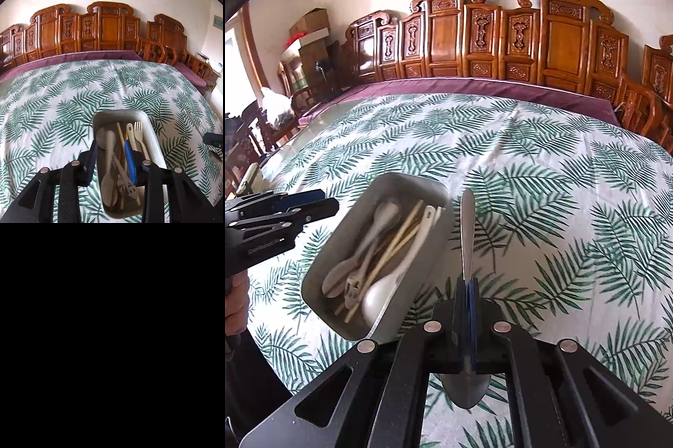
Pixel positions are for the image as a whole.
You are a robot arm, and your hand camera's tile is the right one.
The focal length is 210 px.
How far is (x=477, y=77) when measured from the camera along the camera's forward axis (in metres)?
1.019

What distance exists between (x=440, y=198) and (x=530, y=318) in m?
0.180

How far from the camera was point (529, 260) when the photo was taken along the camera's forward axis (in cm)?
24.1

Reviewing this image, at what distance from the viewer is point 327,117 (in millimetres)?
695

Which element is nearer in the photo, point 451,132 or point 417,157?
point 417,157

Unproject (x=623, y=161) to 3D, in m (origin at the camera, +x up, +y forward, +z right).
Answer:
(0.141, 0.326, 0.368)

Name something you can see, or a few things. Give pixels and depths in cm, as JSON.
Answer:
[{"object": "grey oblong utensil box", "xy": [405, 304], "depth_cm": 21.3}]

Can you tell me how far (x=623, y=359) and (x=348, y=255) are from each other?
376 millimetres

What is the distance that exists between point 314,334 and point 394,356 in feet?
0.795

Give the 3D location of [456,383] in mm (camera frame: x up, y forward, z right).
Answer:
(-73, 77, 2)

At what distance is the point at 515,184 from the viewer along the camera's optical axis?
31.6cm

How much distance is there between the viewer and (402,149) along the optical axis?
1.373 feet

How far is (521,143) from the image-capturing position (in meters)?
0.379

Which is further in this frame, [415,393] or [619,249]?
[619,249]

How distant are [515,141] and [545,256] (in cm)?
25.4

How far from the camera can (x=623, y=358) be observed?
14.3cm

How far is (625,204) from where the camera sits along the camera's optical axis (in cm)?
26.5

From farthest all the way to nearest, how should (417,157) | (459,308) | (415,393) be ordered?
(417,157) > (459,308) > (415,393)
